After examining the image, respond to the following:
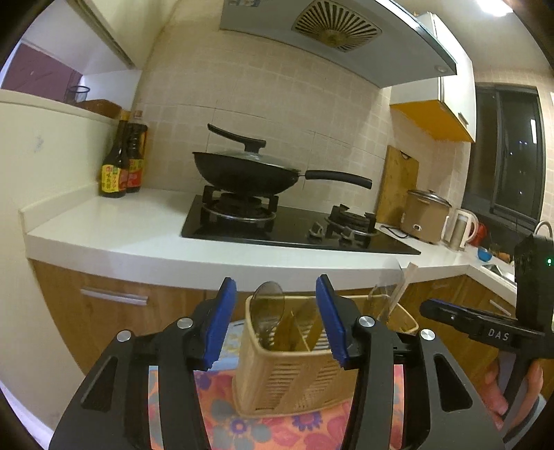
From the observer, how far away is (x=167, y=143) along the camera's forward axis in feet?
2.39

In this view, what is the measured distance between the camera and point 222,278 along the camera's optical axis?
32.2cm

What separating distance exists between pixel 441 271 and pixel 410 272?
1.751 feet

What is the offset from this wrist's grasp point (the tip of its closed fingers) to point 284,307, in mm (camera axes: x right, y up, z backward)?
(8, -44, -74)

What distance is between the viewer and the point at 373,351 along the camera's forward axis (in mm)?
60

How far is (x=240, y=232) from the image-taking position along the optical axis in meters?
0.46

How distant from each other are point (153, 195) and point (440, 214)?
125.3 cm

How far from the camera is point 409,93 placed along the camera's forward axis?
31.64 inches

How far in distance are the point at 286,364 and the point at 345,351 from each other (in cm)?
9.3

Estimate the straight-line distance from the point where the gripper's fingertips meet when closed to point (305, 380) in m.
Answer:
0.11

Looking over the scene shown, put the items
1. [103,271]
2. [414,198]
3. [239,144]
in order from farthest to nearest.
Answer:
[414,198]
[239,144]
[103,271]

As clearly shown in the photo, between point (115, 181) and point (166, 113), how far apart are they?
38.3 cm

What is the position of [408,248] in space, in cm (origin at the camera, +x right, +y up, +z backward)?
(46.5, -6.5, -64.6)

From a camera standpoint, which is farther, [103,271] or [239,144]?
[239,144]

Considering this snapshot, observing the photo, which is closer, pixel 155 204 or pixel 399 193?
pixel 155 204

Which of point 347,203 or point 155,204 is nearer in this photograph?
point 155,204

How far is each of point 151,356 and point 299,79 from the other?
1.04 meters

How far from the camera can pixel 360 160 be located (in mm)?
1010

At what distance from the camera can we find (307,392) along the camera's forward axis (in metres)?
0.17

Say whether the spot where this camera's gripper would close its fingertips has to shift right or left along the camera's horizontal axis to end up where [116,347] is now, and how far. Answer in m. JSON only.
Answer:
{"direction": "left", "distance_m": 0.061}

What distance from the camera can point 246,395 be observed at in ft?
0.53

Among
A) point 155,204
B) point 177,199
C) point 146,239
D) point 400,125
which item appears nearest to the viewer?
point 146,239

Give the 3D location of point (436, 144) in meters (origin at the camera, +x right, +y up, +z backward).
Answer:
(1.157, 0.615, -1.126)

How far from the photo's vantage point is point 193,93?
69.1cm

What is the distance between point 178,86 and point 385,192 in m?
1.16

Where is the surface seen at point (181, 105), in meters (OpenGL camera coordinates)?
(-0.386, 0.501, -0.694)

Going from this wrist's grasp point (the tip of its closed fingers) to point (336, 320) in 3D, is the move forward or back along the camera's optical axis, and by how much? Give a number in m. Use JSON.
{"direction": "back", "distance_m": 0.047}
